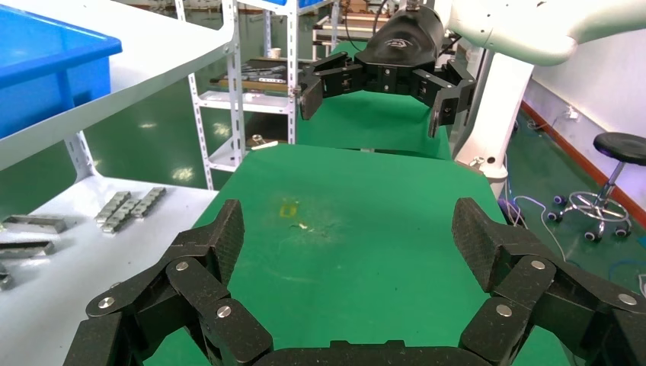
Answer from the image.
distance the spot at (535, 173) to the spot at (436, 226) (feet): 7.6
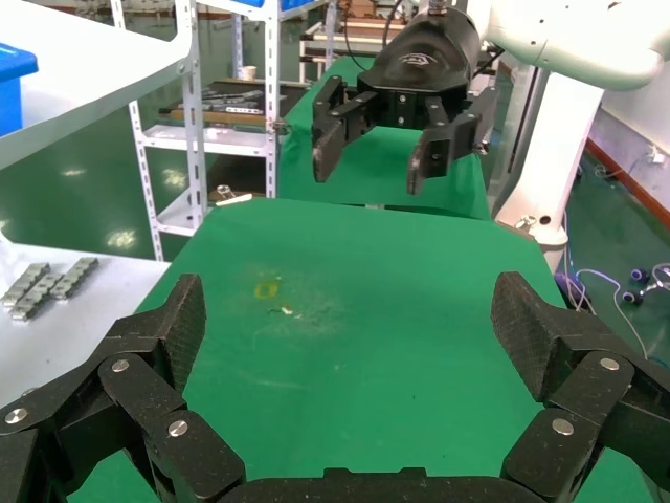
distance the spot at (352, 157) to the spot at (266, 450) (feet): 3.2
